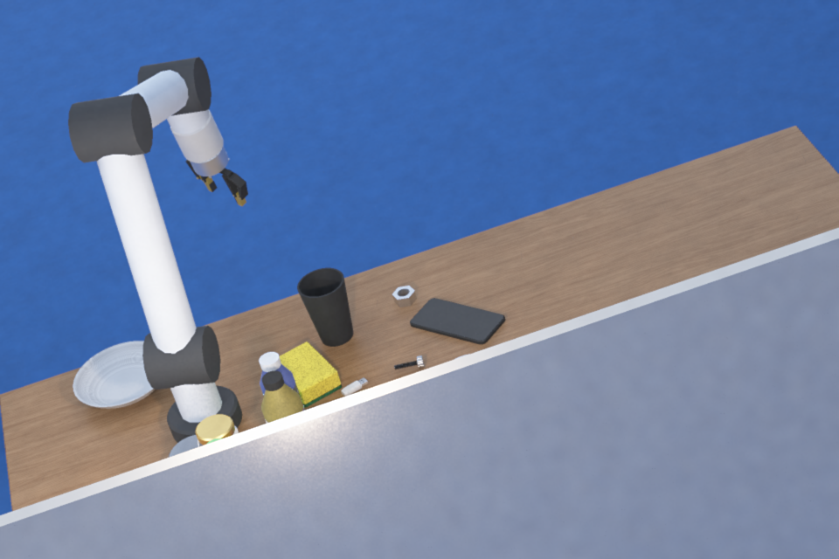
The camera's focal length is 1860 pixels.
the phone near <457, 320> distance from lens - 291 centimeters
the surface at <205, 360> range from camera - 274 centimeters
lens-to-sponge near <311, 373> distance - 285 centimeters
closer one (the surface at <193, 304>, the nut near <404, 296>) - The nut near <404, 296>
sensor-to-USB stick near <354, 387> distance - 284 centimeters
